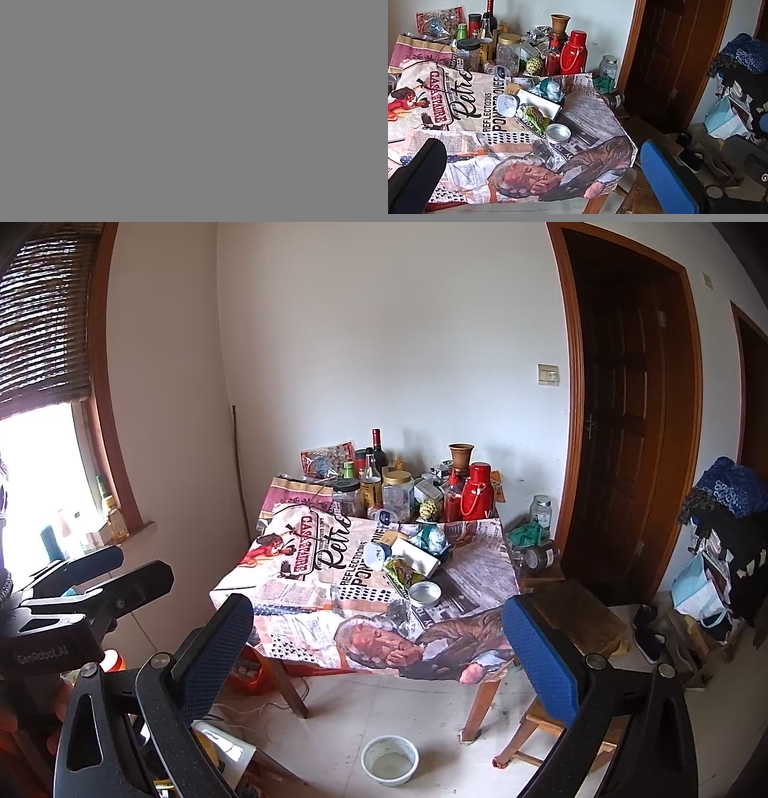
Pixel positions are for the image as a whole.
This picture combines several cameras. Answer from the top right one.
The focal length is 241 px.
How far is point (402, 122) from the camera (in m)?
0.613
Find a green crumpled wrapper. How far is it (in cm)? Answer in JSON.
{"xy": [534, 116], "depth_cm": 65.0}
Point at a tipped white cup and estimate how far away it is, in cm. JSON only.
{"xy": [507, 103], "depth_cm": 70.6}
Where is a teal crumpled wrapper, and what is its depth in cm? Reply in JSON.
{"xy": [550, 89], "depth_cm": 78.1}
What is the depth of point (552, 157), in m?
0.585
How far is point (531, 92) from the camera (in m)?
0.789
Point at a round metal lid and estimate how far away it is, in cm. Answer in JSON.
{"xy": [557, 133], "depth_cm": 66.9}
